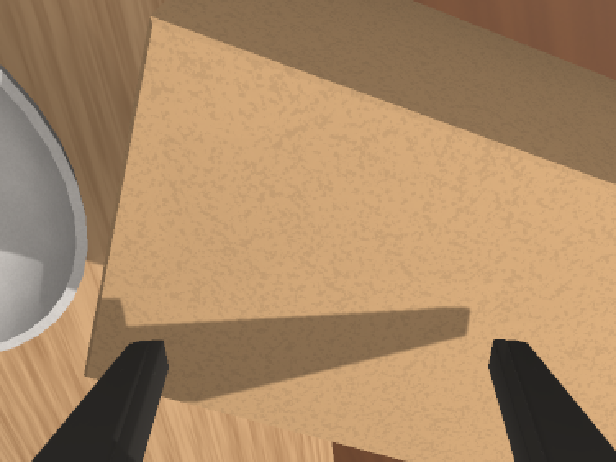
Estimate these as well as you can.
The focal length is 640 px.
Please determine how far apart the spot at <253, 256> and the box @ <430, 233> are. (Unit: mm)
31 mm.
Checking: how far is the spot at <181, 43> from my camera right now (mm)?
94 mm.
Assess if the box @ <430, 233> is at a larger distance from the camera than the spot at <256, 413>.
No.
please estimate depth for the spot at <330, 375>
(Unit: mm)
128 mm.
